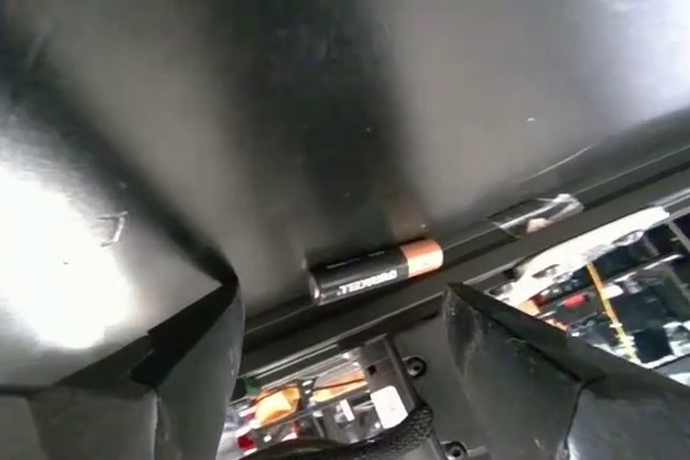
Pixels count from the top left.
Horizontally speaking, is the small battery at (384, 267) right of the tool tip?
Yes
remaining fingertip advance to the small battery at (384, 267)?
0.014 metres
